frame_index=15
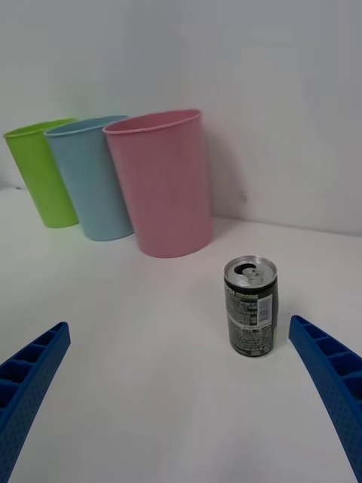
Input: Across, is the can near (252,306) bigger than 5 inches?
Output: no
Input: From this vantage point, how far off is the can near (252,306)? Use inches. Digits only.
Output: 11.2
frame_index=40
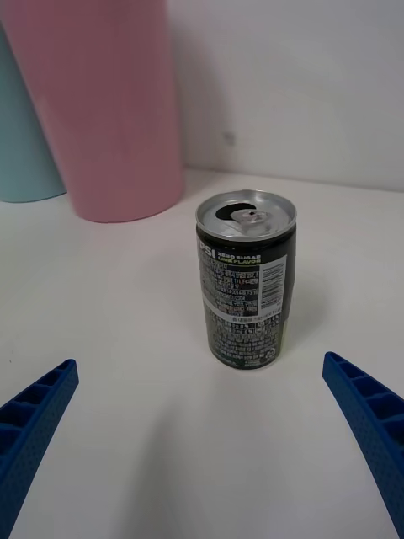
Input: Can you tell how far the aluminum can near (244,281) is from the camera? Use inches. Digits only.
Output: 6.6
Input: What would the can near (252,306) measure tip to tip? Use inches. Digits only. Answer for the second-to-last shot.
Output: 4.3
